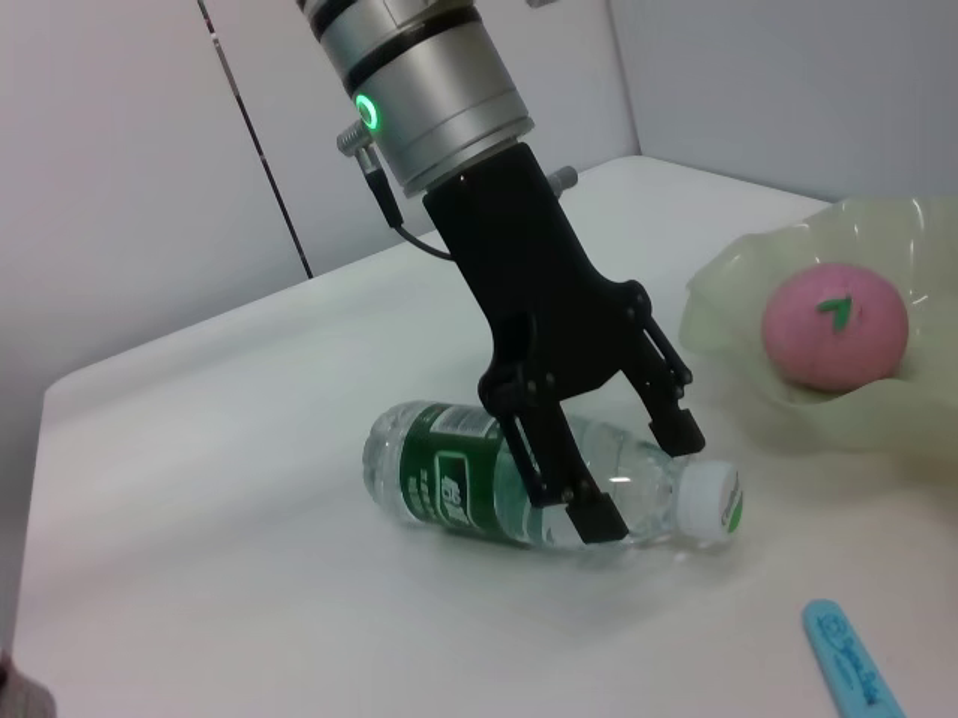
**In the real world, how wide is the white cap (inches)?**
1.0

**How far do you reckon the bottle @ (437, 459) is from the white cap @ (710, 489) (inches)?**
4.7

